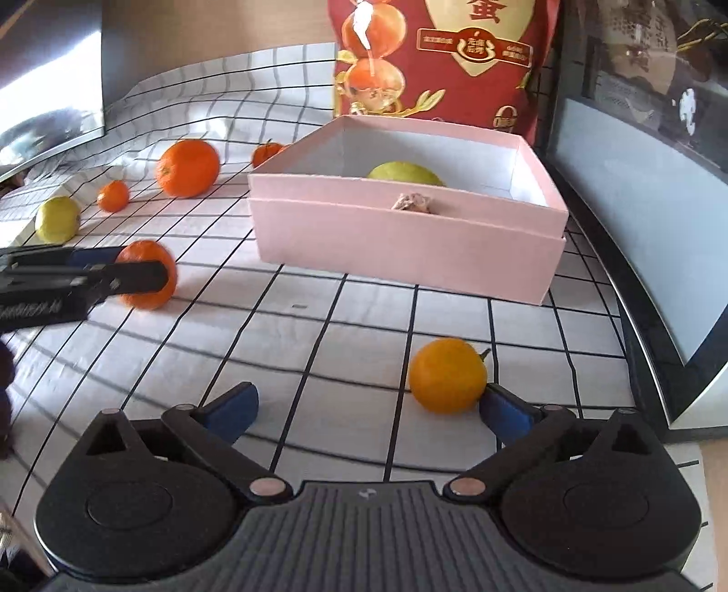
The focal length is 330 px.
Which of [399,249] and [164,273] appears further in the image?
[399,249]

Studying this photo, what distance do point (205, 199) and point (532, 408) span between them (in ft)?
1.214

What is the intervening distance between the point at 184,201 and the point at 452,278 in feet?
1.031

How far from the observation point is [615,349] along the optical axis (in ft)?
0.574

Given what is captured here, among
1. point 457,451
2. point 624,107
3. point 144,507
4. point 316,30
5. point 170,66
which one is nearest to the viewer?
point 144,507

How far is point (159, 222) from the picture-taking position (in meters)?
0.304

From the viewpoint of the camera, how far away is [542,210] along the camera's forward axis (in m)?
0.165

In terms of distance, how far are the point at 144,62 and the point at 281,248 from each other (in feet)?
1.892

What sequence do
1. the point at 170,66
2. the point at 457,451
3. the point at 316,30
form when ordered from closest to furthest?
the point at 457,451
the point at 316,30
the point at 170,66

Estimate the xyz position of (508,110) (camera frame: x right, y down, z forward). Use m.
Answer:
(0.150, -0.204, 0.292)

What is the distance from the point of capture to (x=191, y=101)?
417 mm

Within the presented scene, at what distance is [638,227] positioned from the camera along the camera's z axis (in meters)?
0.168

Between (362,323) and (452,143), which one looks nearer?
(362,323)

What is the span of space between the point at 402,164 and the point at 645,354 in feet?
0.678

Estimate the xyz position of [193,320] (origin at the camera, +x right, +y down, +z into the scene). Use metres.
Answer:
(-0.111, 0.010, 0.197)

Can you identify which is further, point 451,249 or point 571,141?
point 571,141

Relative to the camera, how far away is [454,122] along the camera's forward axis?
0.317 metres

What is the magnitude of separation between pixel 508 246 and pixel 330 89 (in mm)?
395

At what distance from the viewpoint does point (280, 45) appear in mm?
390

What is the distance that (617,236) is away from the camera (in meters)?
0.196

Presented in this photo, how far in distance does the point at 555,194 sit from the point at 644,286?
0.273 feet

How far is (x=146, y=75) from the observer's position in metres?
0.427

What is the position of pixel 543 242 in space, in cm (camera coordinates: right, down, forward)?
(10.2, -3.6, 17.5)
